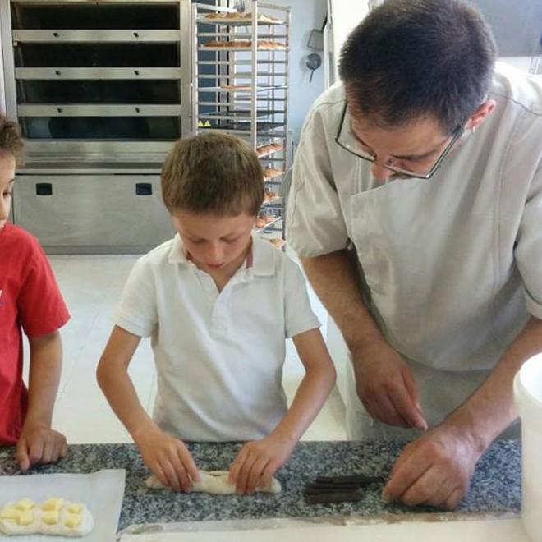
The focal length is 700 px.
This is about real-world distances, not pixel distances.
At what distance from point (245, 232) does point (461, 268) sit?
318 millimetres

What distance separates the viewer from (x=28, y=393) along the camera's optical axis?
1.09 m

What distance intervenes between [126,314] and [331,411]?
5.49 ft

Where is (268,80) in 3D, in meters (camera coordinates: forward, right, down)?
(4.97, -0.02, -1.35)

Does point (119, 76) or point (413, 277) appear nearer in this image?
point (413, 277)

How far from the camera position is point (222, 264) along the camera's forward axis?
0.95 meters

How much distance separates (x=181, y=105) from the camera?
163 inches

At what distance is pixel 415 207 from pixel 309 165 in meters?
0.19

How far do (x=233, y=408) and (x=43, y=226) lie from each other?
11.4ft

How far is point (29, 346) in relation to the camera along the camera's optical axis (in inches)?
44.8

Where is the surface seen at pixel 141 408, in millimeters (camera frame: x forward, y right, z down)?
(907, -168, 178)

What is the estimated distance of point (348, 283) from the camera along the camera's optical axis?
1.12 m

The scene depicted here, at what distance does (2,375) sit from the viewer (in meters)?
1.07

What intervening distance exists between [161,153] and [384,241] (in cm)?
343

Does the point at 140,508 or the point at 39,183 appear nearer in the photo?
the point at 140,508

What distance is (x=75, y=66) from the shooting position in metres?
4.19

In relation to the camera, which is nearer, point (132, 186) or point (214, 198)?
point (214, 198)

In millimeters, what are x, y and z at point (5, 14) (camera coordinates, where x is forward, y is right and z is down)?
(3994, -1515, -1464)

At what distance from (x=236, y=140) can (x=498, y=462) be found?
541mm

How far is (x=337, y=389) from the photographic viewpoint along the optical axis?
2658mm

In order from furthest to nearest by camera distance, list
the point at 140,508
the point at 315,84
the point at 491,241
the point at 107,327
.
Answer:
1. the point at 315,84
2. the point at 107,327
3. the point at 491,241
4. the point at 140,508

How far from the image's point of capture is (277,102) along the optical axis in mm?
4832

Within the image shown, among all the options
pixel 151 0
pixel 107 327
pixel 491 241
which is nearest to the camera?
pixel 491 241
